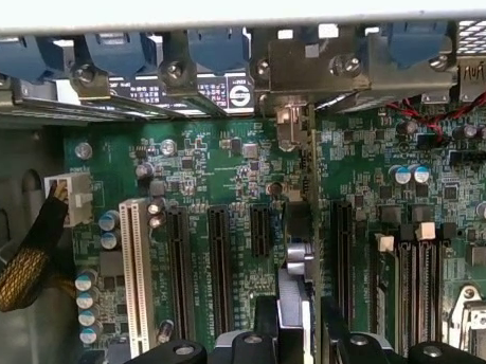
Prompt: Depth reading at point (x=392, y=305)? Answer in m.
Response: approximately 0.211m

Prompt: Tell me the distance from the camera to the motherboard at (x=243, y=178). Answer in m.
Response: approximately 0.208m

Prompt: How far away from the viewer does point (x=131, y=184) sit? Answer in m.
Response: approximately 0.211m

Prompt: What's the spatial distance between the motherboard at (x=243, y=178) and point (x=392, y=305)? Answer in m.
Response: approximately 0.101m

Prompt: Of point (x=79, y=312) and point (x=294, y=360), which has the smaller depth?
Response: point (x=294, y=360)

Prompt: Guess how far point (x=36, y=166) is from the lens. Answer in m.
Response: approximately 0.200m

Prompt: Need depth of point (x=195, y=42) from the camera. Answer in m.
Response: approximately 0.082m

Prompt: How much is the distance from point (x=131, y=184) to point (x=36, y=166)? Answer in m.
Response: approximately 0.044m

